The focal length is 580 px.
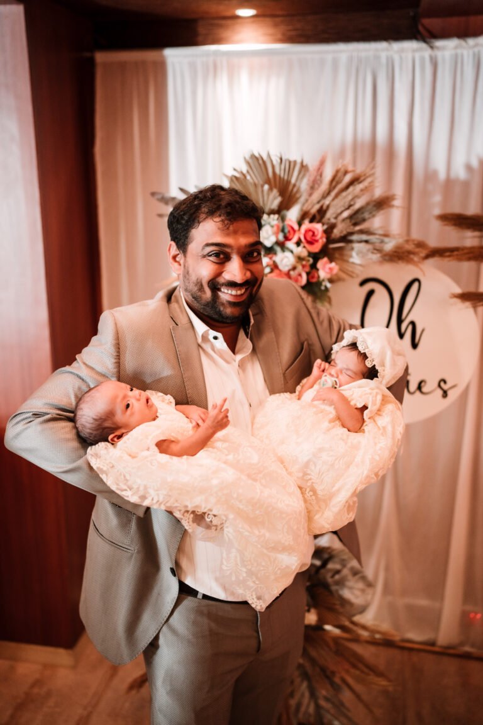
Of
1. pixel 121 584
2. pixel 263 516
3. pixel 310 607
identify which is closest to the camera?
pixel 263 516

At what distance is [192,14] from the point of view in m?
2.52

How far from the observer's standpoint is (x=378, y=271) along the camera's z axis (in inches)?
102

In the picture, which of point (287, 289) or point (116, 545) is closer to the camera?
point (116, 545)

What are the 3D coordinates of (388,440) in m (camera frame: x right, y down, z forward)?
(0.41, 0.22, 1.61)

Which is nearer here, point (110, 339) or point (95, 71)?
point (110, 339)

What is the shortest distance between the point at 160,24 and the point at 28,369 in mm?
1671

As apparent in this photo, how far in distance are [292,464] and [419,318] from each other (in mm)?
1334

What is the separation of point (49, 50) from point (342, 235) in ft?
4.56

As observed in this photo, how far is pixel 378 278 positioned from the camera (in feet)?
8.49

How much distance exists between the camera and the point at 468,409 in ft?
8.94

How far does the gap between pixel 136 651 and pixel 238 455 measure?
2.42 feet

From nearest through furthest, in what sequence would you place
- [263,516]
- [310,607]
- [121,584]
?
[263,516] → [121,584] → [310,607]

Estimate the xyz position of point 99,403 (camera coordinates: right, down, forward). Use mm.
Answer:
(-368, 107, 1498)

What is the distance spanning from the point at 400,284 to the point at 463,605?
1.70 m

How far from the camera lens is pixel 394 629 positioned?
303cm

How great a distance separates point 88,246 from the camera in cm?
276

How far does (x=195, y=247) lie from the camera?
5.49ft

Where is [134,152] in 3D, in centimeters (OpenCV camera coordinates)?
(-50, -98, 271)

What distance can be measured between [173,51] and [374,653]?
9.85 ft

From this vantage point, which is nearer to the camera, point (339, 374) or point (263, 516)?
point (263, 516)

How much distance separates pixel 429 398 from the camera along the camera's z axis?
8.85 ft

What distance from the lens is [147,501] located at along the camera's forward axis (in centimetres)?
143
